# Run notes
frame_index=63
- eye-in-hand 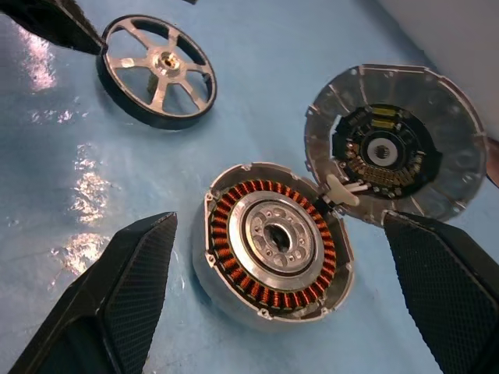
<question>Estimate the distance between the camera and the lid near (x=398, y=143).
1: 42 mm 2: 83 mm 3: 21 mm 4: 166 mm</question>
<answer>4</answer>
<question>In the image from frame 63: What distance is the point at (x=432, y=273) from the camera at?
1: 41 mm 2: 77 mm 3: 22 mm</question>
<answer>2</answer>
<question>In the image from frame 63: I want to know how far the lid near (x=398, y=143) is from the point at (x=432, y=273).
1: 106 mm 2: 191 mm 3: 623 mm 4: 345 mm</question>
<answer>1</answer>
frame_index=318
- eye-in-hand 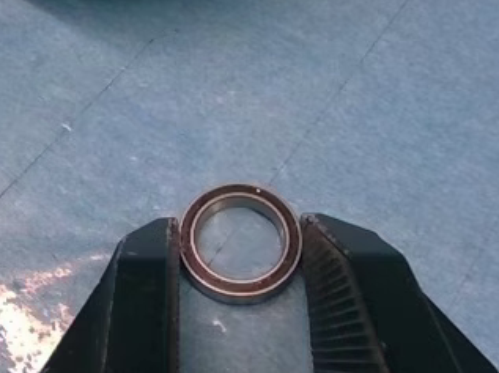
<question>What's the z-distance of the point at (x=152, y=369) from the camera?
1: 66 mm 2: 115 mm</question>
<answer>1</answer>
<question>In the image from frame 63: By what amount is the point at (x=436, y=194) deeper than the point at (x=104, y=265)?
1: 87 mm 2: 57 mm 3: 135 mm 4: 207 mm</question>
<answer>1</answer>
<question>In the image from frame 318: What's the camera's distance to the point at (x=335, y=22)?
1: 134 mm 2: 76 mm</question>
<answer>1</answer>
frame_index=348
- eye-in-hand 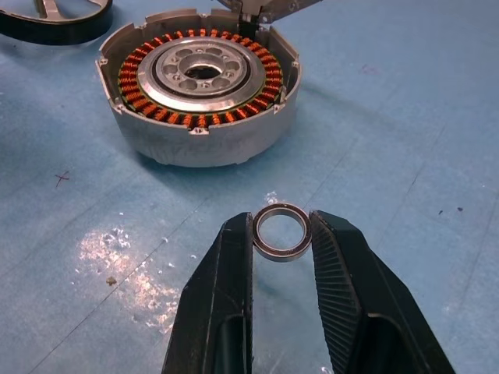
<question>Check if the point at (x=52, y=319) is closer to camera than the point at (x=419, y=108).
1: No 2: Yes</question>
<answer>2</answer>
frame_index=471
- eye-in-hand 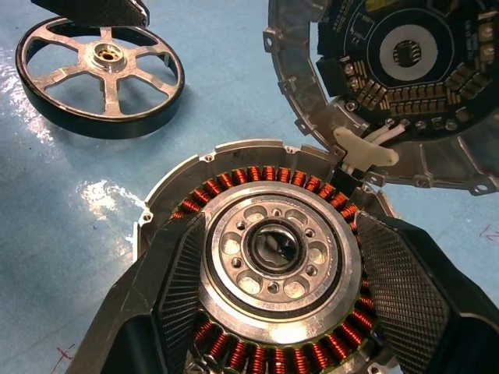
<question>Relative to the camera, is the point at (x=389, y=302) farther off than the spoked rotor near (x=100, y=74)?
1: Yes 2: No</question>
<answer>2</answer>
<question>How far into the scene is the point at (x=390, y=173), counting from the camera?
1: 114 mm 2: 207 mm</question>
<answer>1</answer>
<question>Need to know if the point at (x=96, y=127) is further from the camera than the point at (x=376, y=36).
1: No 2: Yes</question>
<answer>2</answer>
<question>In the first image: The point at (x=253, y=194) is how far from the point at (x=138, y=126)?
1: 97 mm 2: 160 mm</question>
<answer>1</answer>
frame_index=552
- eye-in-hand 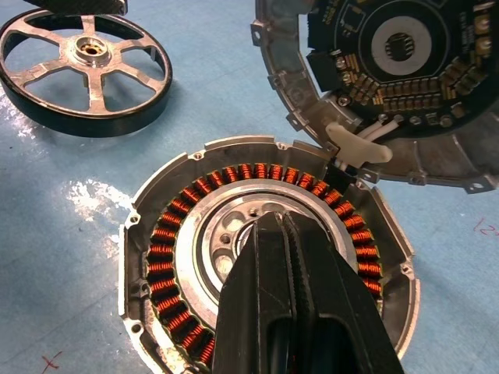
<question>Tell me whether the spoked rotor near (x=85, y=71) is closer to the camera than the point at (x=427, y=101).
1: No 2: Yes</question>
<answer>1</answer>
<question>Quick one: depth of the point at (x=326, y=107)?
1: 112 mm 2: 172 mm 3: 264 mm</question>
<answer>1</answer>
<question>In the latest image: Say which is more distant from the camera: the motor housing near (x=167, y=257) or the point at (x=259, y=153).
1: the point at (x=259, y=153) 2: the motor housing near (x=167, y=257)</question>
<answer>1</answer>
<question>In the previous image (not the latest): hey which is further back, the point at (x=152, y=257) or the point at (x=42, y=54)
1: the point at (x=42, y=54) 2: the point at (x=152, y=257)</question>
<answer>1</answer>
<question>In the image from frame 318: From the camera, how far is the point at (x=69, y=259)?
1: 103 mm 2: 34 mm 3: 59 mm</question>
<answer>1</answer>
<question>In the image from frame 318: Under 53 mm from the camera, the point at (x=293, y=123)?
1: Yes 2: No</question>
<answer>2</answer>
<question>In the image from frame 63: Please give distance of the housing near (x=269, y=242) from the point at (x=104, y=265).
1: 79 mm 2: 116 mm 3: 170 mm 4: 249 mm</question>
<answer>2</answer>
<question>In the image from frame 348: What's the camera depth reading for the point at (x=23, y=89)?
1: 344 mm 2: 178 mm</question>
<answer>2</answer>
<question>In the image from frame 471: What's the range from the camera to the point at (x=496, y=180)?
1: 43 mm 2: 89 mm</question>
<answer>2</answer>
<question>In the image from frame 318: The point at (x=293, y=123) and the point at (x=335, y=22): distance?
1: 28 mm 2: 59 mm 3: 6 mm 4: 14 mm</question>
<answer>1</answer>
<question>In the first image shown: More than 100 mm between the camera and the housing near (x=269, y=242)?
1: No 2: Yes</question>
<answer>2</answer>
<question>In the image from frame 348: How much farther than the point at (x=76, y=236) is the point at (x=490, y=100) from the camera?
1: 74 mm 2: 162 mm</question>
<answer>1</answer>
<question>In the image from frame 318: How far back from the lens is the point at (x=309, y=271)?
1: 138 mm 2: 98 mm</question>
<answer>2</answer>
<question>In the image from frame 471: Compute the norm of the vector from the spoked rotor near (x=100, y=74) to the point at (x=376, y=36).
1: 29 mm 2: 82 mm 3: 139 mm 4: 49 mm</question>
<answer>3</answer>
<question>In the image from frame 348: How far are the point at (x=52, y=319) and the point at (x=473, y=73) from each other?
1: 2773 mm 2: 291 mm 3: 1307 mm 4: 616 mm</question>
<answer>2</answer>
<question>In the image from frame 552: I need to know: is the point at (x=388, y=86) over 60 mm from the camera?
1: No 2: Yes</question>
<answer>2</answer>
